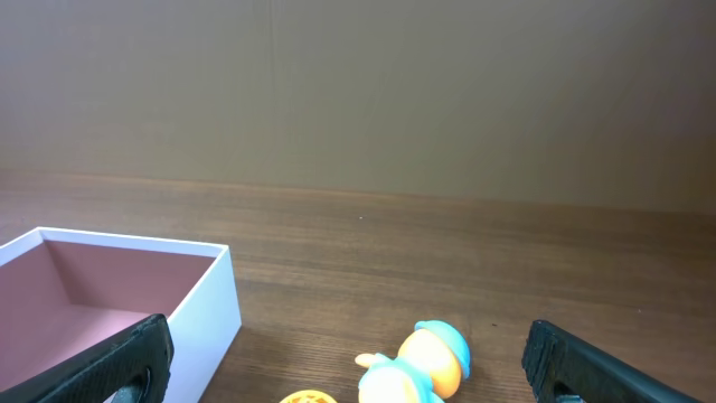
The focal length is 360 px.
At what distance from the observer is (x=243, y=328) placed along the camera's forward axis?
1.130ft

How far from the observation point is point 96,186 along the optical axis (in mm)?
634

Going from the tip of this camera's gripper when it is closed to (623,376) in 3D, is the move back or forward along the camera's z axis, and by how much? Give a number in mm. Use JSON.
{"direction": "back", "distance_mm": 31}

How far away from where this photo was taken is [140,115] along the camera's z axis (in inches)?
24.89

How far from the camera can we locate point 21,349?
1.004 ft

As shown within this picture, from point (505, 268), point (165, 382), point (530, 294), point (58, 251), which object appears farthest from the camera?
point (505, 268)

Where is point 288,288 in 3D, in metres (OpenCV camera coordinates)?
(-0.073, 0.097, 0.400)

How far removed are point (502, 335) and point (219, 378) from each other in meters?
0.256

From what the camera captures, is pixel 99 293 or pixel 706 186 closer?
pixel 99 293

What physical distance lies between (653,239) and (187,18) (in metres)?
0.752

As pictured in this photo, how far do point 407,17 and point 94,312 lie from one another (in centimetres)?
51.9

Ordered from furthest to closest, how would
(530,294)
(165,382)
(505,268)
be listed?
(505,268), (530,294), (165,382)

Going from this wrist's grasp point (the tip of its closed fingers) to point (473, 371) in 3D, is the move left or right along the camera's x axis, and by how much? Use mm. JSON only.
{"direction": "right", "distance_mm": 101}

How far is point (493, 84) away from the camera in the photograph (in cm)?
53.4

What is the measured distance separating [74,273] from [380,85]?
44.8cm

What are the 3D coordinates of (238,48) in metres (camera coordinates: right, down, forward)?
(-0.179, -0.235, 0.559)

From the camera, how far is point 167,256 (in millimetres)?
322

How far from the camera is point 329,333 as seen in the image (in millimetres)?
342

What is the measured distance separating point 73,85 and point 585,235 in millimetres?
860

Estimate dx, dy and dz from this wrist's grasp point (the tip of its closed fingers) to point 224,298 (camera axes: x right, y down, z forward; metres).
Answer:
(-0.110, 0.048, 0.211)

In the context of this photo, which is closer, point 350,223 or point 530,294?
point 530,294

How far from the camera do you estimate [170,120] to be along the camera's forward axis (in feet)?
2.063

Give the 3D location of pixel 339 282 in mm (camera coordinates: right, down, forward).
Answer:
(-17, 93, 410)

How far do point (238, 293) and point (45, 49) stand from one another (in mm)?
570

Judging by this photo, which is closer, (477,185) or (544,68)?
(544,68)

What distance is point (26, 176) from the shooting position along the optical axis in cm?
67.1

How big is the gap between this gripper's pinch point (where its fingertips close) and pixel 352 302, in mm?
295
